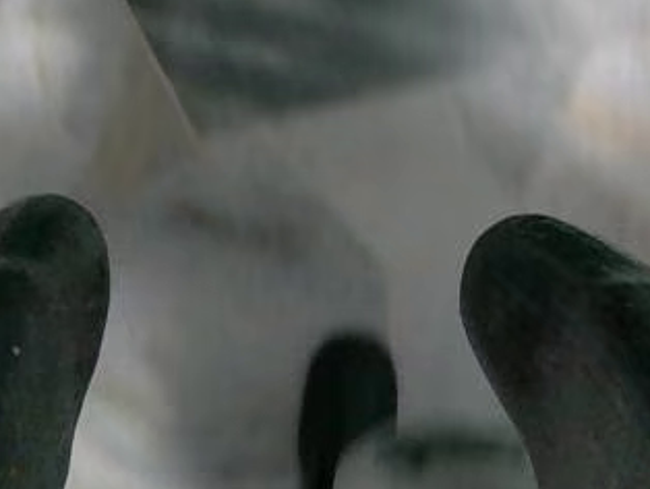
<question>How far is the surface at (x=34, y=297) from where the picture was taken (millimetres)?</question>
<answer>74 mm, roughly.</answer>
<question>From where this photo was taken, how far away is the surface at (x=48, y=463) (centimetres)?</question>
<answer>Depth: 7.7 cm.</answer>
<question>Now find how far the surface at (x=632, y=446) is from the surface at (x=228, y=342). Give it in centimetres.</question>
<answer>59.6 cm</answer>
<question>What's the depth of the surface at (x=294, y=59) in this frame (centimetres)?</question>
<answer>I'd say 68.1 cm.</answer>
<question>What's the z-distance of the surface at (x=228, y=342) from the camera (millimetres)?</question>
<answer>I'd estimate 656 mm.</answer>
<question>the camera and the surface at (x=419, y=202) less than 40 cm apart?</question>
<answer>Nope</answer>
